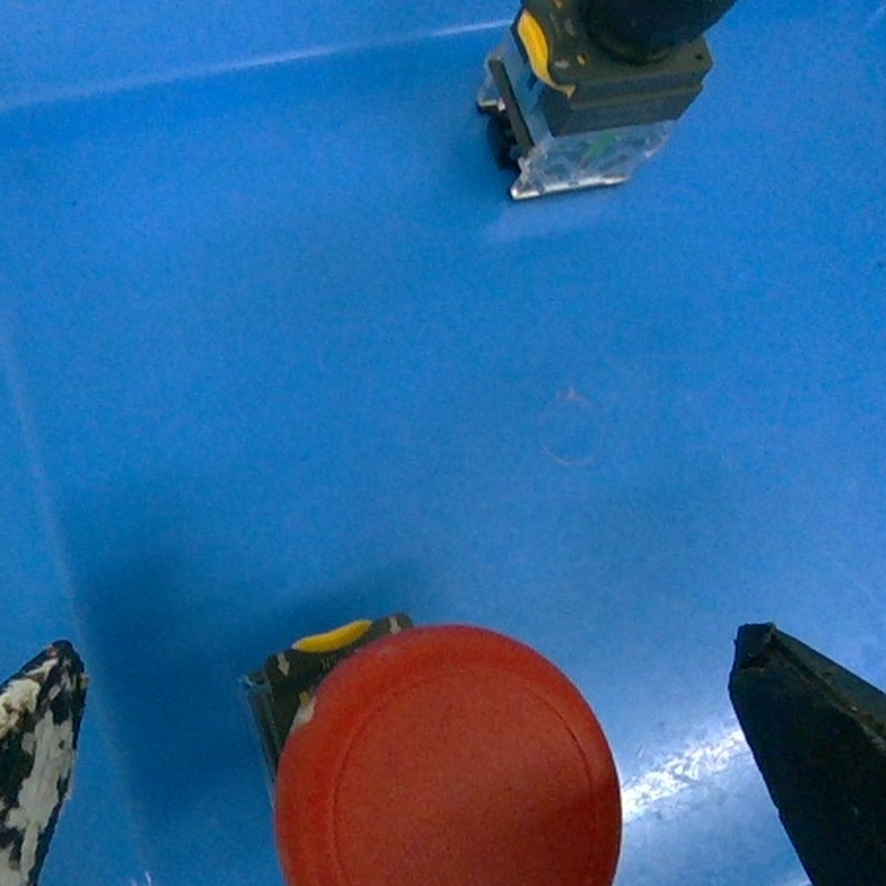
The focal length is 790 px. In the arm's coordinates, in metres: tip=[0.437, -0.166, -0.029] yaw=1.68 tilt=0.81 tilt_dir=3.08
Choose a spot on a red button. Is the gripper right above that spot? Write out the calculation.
Red button: at (448, 785)
Where the gripper would land: (416, 669)
Gap right in the picture: about -0.001 m
Gap up in the picture: about -0.013 m
Picture right, in the arm's axes = (cos(yaw), sin(yaw)) = (cos(1.68), sin(1.68)) = (-0.109, 0.994)
Picture up, in the arm's axes = (-sin(yaw), cos(yaw)) = (-0.994, -0.109)
Move = gap right * picture right + gap up * picture up = -0.001 * (-0.109, 0.994) + (-0.013) * (-0.994, -0.109) = (0.013, 0.000) m
New position = tip + move = (0.437, -0.166) + (0.013, 0.000) = (0.450, -0.166) m
Distance to move = sqrt(0.013^2 + 0.000^2) = 0.013 m
Lined up (within 0.02 m)? 0.013 < 0.02, so yes
